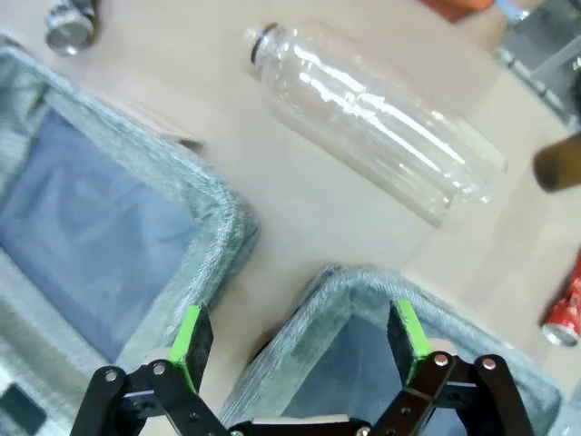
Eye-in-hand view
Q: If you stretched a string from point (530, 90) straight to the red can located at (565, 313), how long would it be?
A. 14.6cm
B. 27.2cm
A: B
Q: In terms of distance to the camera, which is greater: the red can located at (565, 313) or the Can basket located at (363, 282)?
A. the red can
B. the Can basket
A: A
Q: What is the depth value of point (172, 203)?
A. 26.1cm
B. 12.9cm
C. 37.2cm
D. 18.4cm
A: A
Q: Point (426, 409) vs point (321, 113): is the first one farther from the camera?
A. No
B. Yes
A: A
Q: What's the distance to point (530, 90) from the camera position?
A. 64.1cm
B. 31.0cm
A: B
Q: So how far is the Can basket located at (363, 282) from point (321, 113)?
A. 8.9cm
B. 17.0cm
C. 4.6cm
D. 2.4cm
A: B
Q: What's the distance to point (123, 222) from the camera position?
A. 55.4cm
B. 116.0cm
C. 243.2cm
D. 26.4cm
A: D
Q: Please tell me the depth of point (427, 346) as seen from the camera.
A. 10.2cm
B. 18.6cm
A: A
